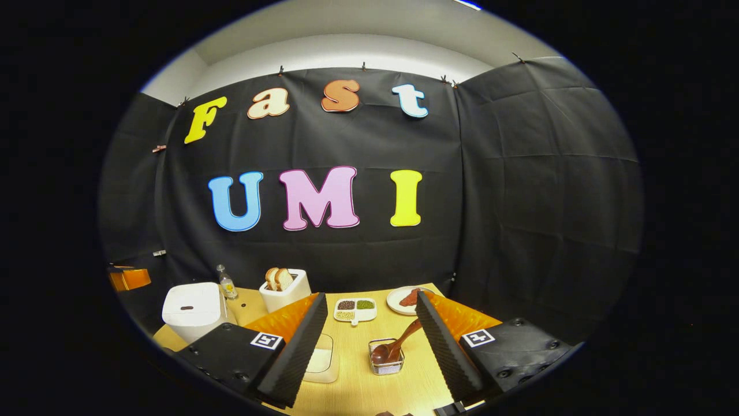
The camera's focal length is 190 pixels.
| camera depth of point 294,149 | 76 cm |
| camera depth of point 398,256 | 91 cm |
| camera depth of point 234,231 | 72 cm |
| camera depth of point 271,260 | 78 cm |
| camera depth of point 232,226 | 71 cm |
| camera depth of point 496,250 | 76 cm |
